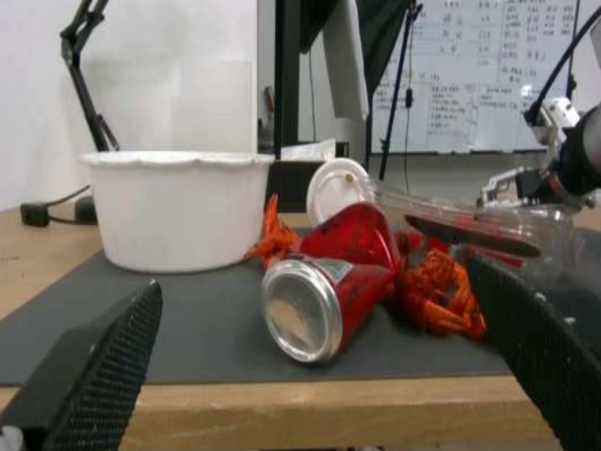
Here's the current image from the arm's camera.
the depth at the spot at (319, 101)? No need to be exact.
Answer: About 2.85 metres from the camera.
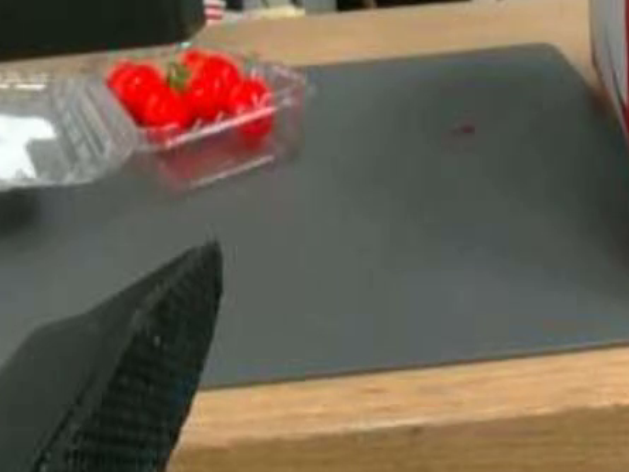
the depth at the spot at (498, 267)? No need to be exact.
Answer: About 0.27 metres from the camera.
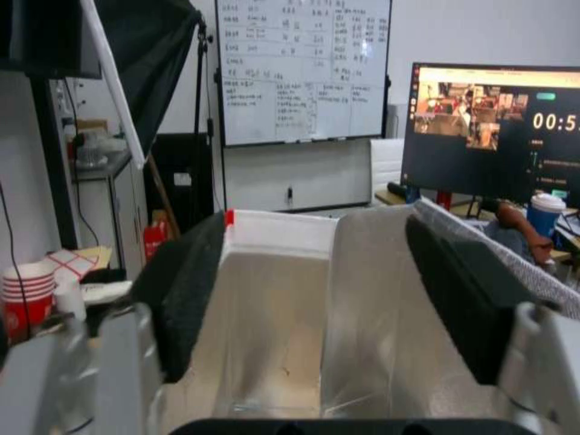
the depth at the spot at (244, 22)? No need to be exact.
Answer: About 2.17 metres from the camera.
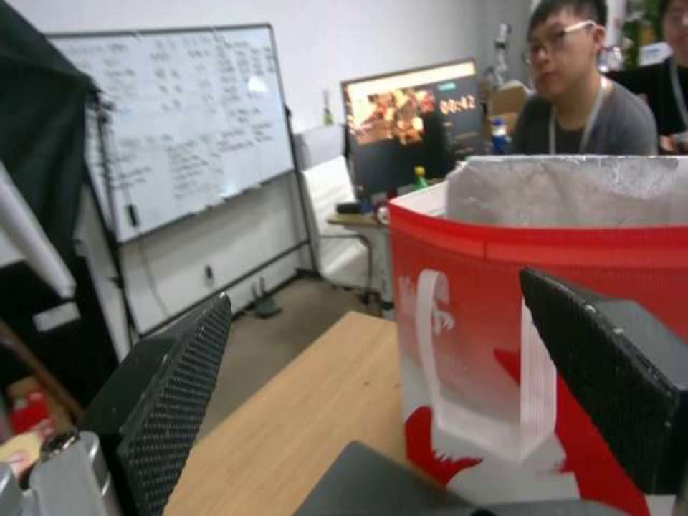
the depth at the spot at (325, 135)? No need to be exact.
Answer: About 2.95 metres from the camera.
